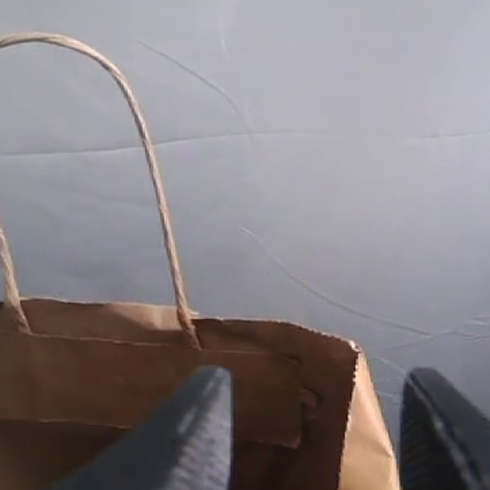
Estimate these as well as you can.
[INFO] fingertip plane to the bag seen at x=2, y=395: 0.141 metres
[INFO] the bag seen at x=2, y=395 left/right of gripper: left
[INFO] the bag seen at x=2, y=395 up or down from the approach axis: down
